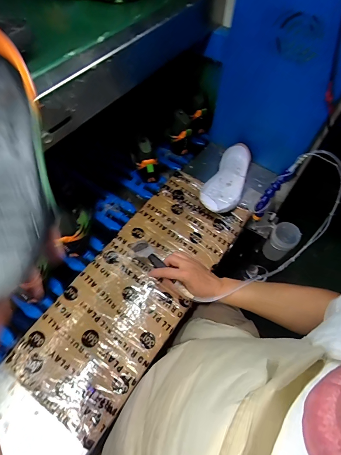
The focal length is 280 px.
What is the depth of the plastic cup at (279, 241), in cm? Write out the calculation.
Edges: (295, 225), (265, 257)
True span ~ 12.9 cm
Apparent span = sqrt((295 - 265)**2 + (257 - 225)**2) = 44 px
Depth = focal length * true span / apparent span = 280 * 12.9 / 44 = 82.1 cm
